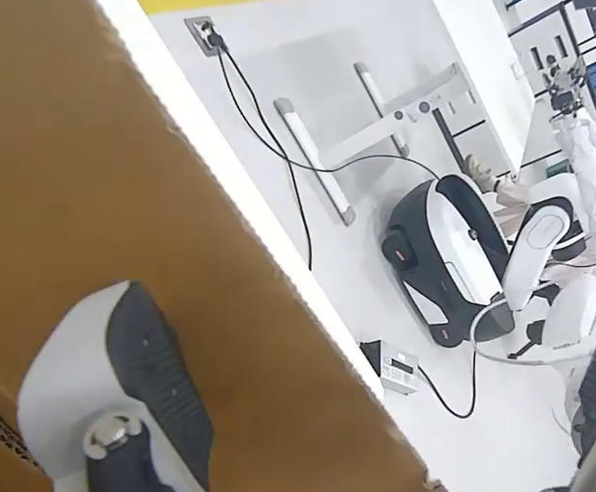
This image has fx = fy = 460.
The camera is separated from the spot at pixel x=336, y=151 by 1.63 metres.
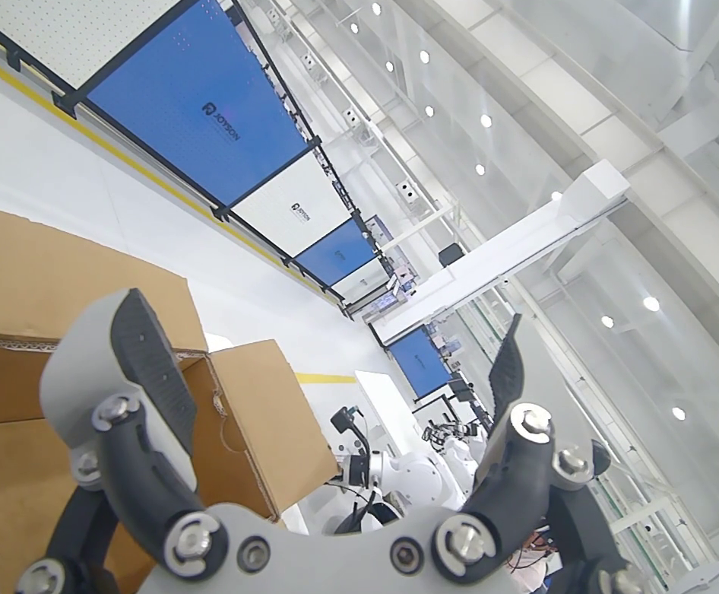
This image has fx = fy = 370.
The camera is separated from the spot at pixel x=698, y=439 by 5.74 metres.
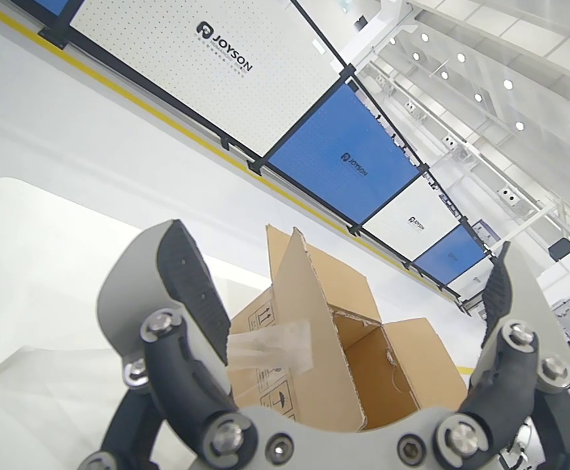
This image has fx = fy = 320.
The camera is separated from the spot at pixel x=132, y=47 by 2.03 metres.
